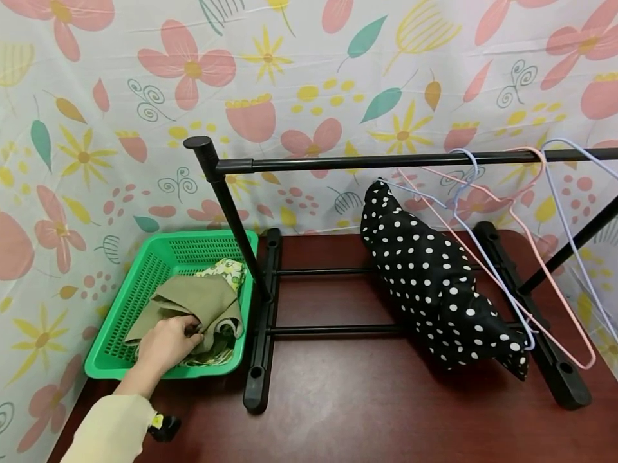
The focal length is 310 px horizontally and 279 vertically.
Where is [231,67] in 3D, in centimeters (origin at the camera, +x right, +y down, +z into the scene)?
(-12.1, -28.5, 48.1)

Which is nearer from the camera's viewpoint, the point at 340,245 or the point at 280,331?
the point at 280,331

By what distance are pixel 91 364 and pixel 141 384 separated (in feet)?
0.61

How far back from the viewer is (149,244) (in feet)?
2.42

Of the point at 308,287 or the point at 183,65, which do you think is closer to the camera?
the point at 183,65

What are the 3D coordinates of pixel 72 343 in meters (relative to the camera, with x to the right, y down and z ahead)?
(-0.400, 0.211, 0.530)

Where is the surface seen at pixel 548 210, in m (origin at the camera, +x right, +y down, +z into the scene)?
(0.592, -0.057, 0.736)

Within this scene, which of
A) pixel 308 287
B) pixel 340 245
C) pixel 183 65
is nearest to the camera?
pixel 183 65

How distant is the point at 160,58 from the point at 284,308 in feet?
1.87

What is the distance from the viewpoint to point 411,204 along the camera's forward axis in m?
0.75

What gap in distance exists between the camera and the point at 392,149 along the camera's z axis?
0.60 meters

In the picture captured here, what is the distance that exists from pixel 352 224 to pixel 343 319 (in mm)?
277

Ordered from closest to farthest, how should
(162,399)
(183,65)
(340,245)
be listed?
1. (183,65)
2. (162,399)
3. (340,245)

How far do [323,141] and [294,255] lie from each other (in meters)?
0.37

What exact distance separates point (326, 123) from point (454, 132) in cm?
23.6

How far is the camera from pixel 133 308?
0.65 m

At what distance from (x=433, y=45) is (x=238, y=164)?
0.35 metres

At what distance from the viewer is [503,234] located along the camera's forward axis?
2.555 ft

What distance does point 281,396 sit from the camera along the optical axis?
1.874 ft

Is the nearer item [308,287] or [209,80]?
[209,80]

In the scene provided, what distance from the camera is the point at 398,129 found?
56.8cm

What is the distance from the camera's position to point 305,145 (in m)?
0.59

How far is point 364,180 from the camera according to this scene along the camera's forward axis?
0.69m
